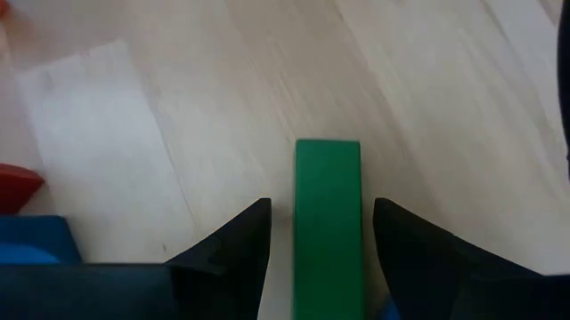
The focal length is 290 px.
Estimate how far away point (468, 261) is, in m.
0.061
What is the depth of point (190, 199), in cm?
11.4
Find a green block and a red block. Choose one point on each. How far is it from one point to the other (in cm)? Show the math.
Green block: pixel (329, 272), depth ≈ 9.7 cm
Red block: pixel (20, 180), depth ≈ 10.3 cm
Difference in the image plane ≈ 11.5 cm
Depth difference = 10.3 - 9.7 = 0.6 cm
Distance = sqrt(difference in the image plane^2 + depth difference^2) = sqrt(11.5^2 + 0.6^2) = 11.5 cm
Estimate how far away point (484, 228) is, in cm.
11.7
